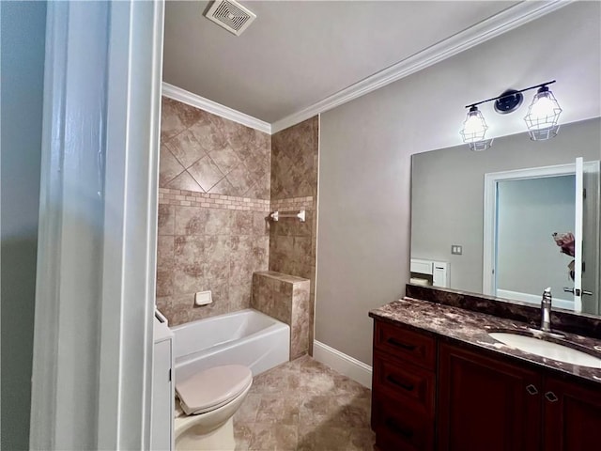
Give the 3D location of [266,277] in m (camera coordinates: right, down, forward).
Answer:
(-0.37, 0.57, 2.75)

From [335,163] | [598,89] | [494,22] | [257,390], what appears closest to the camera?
[598,89]

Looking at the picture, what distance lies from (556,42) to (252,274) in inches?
115

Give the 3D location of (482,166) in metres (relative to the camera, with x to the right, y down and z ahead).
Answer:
(1.14, -0.37, 1.58)

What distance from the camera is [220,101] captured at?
2516mm

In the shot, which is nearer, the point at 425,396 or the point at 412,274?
the point at 425,396

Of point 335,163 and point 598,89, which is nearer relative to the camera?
point 598,89

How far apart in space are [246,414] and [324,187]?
1934mm

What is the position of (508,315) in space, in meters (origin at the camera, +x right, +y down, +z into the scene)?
(1.18, 0.51, 1.43)

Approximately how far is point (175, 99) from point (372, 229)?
2.16m

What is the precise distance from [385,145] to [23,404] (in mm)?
2186

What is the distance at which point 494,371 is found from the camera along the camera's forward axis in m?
1.06

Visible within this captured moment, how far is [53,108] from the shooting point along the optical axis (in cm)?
30

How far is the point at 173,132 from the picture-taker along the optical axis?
2357mm

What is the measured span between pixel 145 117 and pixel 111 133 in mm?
46

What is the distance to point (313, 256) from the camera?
255cm

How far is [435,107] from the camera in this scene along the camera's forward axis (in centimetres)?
177

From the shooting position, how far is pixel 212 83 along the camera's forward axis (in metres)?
2.21

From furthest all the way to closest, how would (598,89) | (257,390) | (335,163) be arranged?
(335,163) > (257,390) > (598,89)

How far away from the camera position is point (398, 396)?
1361mm

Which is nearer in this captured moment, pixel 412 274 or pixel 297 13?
pixel 297 13

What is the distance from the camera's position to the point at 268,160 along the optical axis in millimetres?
3068

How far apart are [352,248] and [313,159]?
101 centimetres
